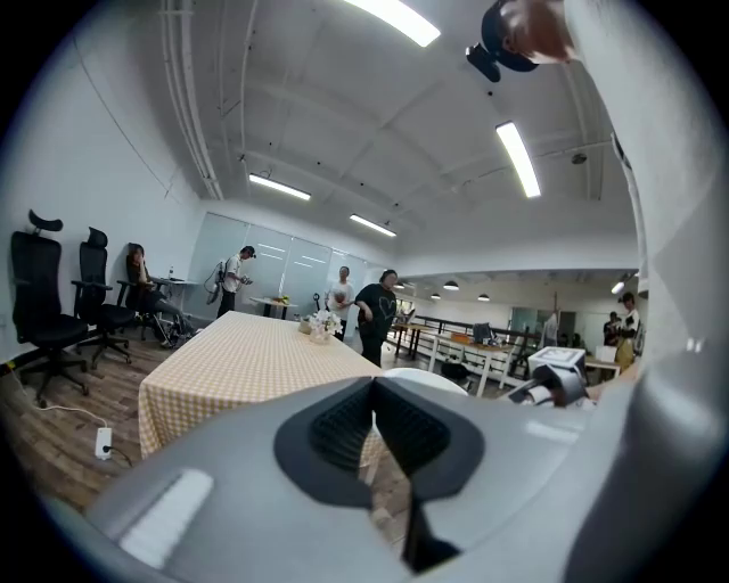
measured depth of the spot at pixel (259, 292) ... 3.69 metres.
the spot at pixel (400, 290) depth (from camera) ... 6.51 metres.
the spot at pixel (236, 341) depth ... 0.66 metres.
